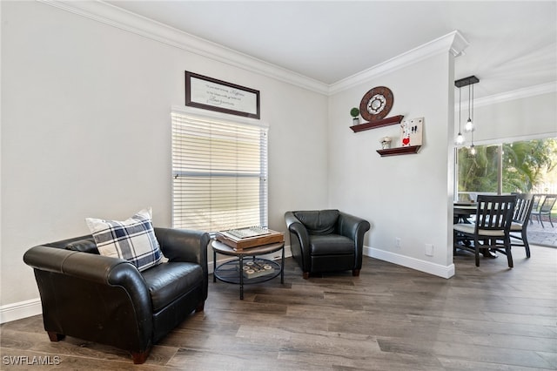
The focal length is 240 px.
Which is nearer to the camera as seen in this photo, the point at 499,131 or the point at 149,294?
the point at 149,294

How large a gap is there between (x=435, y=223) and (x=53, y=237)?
3.91m

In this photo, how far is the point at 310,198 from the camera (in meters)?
3.90

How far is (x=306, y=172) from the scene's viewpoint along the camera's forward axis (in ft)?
12.6

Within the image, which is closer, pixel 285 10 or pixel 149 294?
pixel 149 294

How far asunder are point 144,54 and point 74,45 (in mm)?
562

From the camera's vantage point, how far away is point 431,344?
1.66 metres

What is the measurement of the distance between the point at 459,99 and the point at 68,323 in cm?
631

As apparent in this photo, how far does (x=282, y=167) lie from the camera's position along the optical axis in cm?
356

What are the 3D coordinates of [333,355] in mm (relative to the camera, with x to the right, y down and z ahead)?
(358, 1101, 1555)

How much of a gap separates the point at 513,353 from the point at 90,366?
8.81 feet

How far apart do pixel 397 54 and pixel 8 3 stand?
3.85 meters

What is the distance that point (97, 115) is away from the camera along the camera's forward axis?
2.23 metres

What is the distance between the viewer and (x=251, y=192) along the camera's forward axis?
10.7 feet

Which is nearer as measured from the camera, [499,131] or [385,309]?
[385,309]

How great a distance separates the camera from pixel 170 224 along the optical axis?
8.73 feet

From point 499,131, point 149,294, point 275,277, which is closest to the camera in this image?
point 149,294

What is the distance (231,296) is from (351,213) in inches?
90.7

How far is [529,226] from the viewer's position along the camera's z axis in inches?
177

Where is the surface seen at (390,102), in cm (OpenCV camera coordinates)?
(154, -115, 332)

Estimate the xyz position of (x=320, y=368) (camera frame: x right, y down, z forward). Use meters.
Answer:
(0.25, 1.10, 1.44)

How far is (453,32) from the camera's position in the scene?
261cm

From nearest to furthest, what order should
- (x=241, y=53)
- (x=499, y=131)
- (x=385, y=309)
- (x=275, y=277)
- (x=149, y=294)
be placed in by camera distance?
1. (x=149, y=294)
2. (x=385, y=309)
3. (x=275, y=277)
4. (x=241, y=53)
5. (x=499, y=131)
